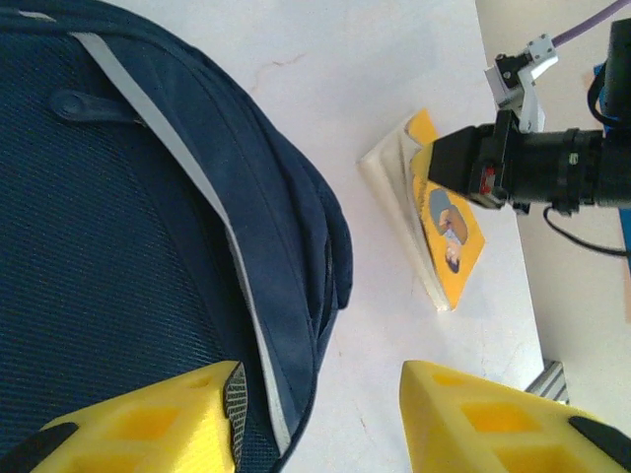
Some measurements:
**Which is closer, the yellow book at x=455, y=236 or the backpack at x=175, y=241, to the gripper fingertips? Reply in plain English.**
It would be the backpack.

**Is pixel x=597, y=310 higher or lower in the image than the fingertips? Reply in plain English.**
In the image, pixel x=597, y=310 appears higher than the fingertips.

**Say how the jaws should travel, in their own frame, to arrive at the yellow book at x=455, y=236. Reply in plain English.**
You'd move 6.7 inches right, 5.9 inches down and 14.7 inches forward.

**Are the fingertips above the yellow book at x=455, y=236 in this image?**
No.

